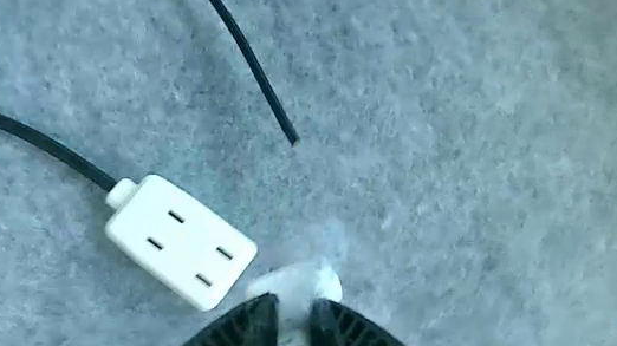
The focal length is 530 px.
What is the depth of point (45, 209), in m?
0.200
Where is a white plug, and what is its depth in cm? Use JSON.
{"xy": [166, 230], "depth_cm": 19.2}
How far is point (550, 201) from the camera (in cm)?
24.1
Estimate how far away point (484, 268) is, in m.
0.234
